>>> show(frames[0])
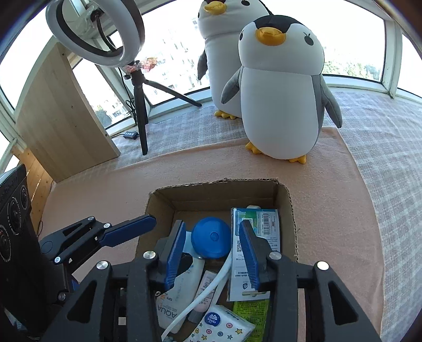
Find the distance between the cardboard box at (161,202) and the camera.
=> Roughly 22.0 centimetres
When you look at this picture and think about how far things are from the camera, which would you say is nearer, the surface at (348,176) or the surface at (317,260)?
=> The surface at (317,260)
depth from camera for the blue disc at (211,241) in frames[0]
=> Roughly 17.3 centimetres
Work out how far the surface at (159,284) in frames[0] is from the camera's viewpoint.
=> Roughly 6.1 centimetres
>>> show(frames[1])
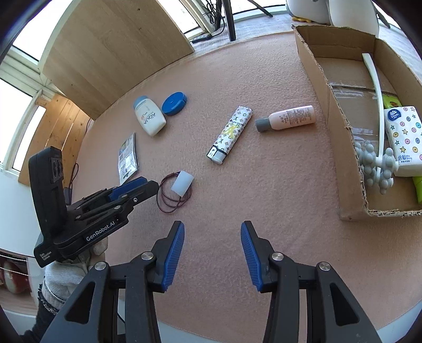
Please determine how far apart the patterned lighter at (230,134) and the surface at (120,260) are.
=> Roughly 27.5 centimetres
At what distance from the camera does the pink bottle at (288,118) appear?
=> Roughly 15.0 centimetres
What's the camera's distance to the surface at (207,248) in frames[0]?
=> Roughly 17.0 centimetres
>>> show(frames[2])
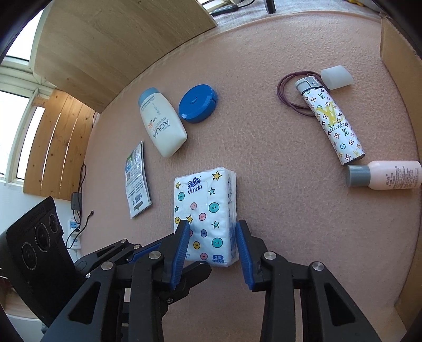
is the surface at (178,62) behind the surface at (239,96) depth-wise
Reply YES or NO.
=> YES
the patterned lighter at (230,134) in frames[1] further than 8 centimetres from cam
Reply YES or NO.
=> YES
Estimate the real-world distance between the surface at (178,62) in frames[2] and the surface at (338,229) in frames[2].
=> Roughly 33.4 centimetres
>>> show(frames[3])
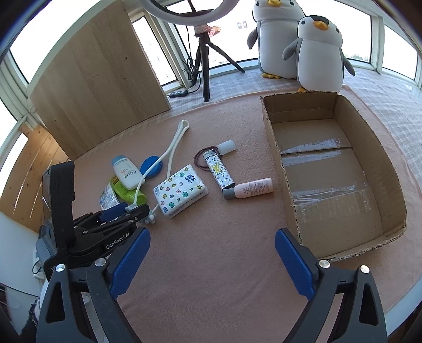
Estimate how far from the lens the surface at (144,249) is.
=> Roughly 9.8 centimetres
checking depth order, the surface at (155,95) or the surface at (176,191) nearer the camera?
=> The surface at (176,191)
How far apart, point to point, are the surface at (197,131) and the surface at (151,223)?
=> Roughly 20.8 centimetres
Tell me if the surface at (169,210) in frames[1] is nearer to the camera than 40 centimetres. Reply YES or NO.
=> YES
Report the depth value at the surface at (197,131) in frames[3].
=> Roughly 33.6 centimetres
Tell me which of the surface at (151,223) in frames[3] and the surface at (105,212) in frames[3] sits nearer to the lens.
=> The surface at (105,212) in frames[3]
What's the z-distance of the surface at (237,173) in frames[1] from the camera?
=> Roughly 18.0 centimetres
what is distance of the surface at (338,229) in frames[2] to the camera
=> Roughly 8.7 centimetres
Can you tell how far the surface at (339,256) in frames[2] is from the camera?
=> Roughly 8.2 centimetres
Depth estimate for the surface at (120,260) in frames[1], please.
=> Roughly 23.5 centimetres
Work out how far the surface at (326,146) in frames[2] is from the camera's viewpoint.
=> Roughly 10.0 centimetres
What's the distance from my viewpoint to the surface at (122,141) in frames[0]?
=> Roughly 44.7 centimetres
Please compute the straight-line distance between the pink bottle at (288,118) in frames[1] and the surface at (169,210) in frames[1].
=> Roughly 18.5 centimetres
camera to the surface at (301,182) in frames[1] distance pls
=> Roughly 14.5 centimetres
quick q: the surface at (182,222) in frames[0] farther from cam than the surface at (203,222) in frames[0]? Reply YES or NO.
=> NO
